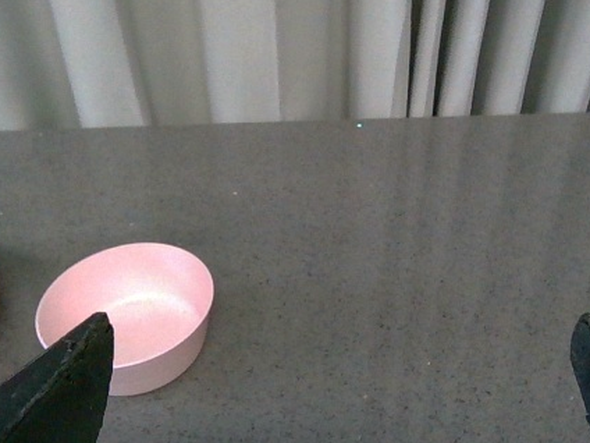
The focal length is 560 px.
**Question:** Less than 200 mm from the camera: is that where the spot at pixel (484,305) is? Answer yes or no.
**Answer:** no

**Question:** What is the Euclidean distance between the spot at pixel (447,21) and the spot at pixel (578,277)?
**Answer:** around 350 mm

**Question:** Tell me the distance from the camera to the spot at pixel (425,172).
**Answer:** around 627 mm

